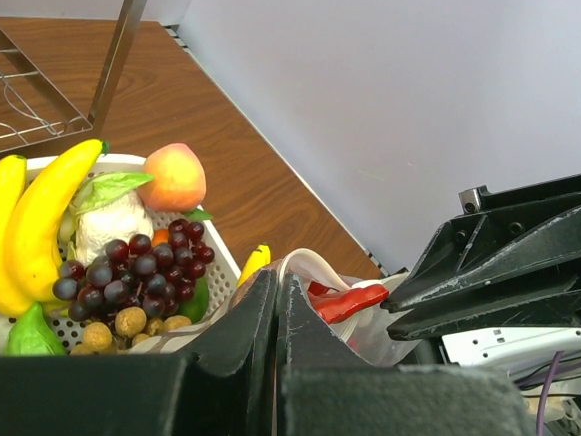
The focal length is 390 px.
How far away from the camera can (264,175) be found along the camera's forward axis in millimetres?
738

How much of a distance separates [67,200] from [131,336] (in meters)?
0.136

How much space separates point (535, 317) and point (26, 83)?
60.6 cm

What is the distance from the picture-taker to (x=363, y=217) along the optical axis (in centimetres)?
83.4

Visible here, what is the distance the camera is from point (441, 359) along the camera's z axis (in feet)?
1.584

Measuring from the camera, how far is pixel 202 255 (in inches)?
16.98

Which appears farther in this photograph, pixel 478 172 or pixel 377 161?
pixel 377 161

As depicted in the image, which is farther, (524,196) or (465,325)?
(524,196)

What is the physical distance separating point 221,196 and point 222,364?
1.919ft

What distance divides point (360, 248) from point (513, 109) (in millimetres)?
366

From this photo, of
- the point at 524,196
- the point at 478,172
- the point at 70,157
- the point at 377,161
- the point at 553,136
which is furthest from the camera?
the point at 377,161

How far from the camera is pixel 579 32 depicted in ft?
1.780

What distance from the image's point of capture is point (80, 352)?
0.340m

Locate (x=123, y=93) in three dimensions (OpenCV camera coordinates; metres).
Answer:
(-0.275, -0.205, 0.647)

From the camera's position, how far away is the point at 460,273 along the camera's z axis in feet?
0.571

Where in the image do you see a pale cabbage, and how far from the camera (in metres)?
[107,225], 0.379 metres

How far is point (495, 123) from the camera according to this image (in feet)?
2.101

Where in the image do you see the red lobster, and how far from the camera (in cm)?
(351, 302), 16.4 cm

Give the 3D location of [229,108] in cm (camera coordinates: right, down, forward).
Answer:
(-12.4, -22.4, 79.9)

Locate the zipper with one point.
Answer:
(316, 259)
